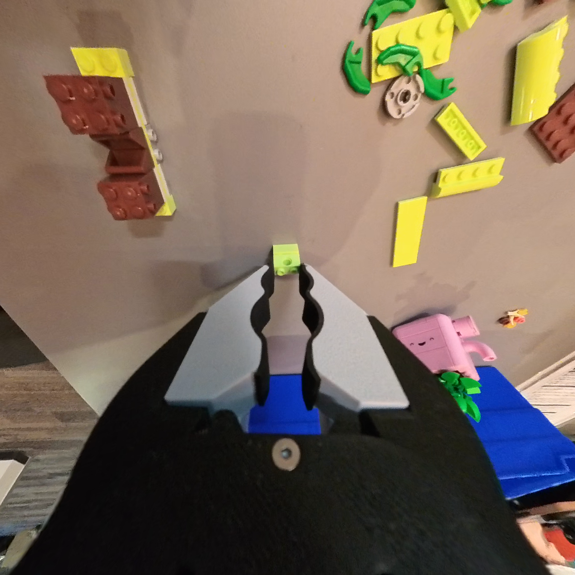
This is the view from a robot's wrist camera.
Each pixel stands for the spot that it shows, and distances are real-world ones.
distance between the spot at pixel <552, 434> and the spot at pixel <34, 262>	43.0 centimeters.
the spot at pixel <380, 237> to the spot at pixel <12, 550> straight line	619.6 centimeters.
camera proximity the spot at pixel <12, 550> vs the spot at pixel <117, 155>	The spot at pixel <117, 155>.
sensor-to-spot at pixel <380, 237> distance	16.0 centimeters.
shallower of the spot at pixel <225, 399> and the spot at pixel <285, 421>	The spot at pixel <225, 399>.
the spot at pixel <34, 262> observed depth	15.2 centimeters.
